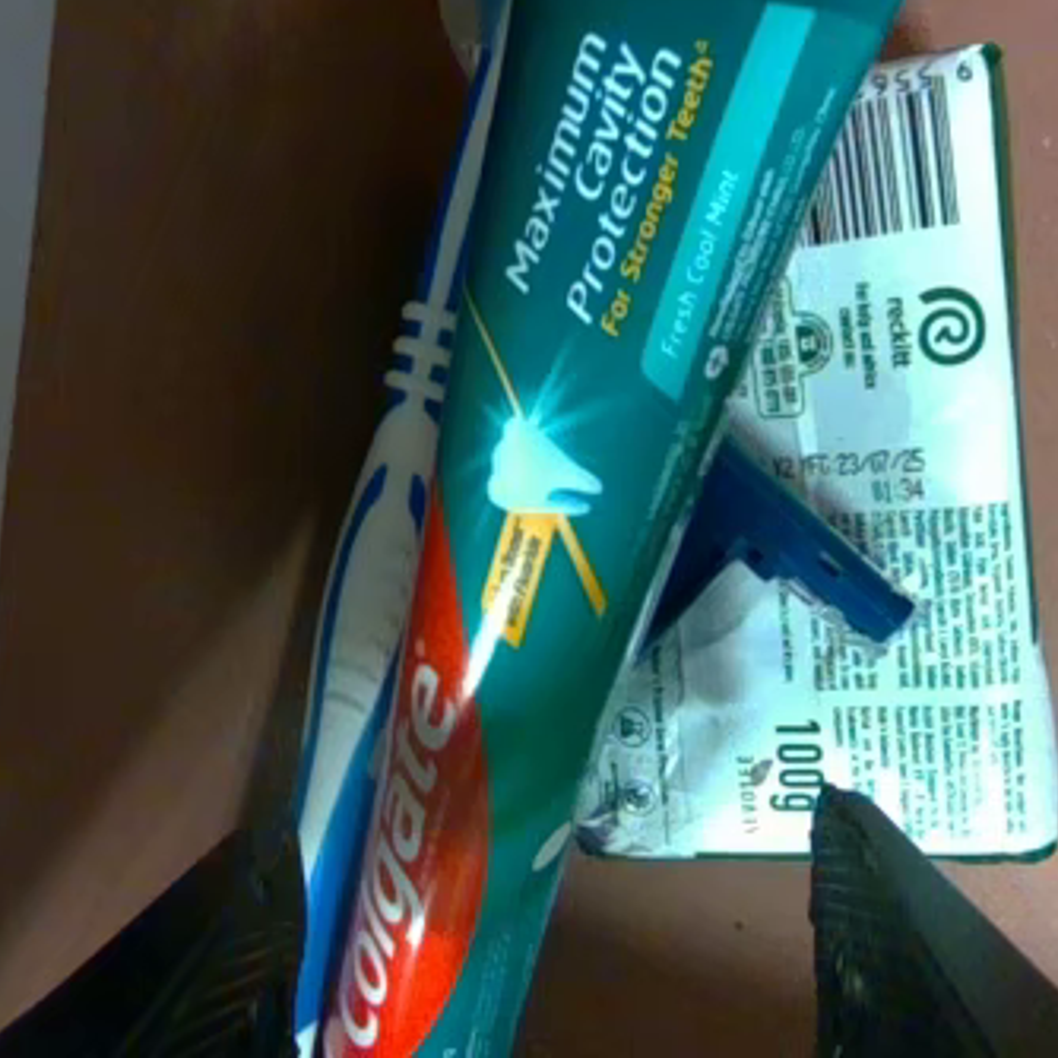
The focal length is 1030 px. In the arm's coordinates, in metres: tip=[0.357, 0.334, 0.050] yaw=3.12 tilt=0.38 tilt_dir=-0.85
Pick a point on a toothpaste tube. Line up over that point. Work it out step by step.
Toothpaste tube: at (698, 26)
Where the gripper would land: (521, 851)
Error right in the picture ≈ 0.015 m
Error up in the picture ≈ 0.070 m
Picture right, in the arm's axes = (cos(yaw), sin(yaw)) = (cos(3.12), sin(3.12)) = (-1.000, 0.022)
Picture up, in the arm's axes = (-sin(yaw), cos(yaw)) = (-0.022, -1.000)
Move = error right × picture right + error up × picture up = 0.015 × (-1.000, 0.022) + 0.070 × (-0.022, -1.000) = (-0.017, -0.070) m
Goal = tip + move = (0.357, 0.334) + (-0.017, -0.070) = (0.340, 0.264) m
Distance to move = √((-0.017)² + (-0.070)²) = 0.072 m
Lined up before the move (within 0.02 m)? 0.072 ≥ 0.02, so no
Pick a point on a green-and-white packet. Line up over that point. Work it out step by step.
Green-and-white packet: at (768, 707)
Where the gripper would land: (521, 851)
Error right in the picture ≈ 0.022 m
Error up in the picture ≈ 0.007 m
Picture right, in the arm's axes = (cos(yaw), sin(yaw)) = (cos(3.12), sin(3.12)) = (-1.000, 0.022)
Picture up, in the arm's axes = (-sin(yaw), cos(yaw)) = (-0.022, -1.000)
Move = error right × picture right + error up × picture up = 0.022 × (-1.000, 0.022) + 0.007 × (-0.022, -1.000) = (-0.022, -0.007) m
Goal = tip + move = (0.357, 0.334) + (-0.022, -0.007) = (0.335, 0.327) m
Distance to move = √((-0.022)² + (-0.007)²) = 0.023 m
Lined up before the move (within 0.02 m)? 0.023 ≥ 0.02, so no
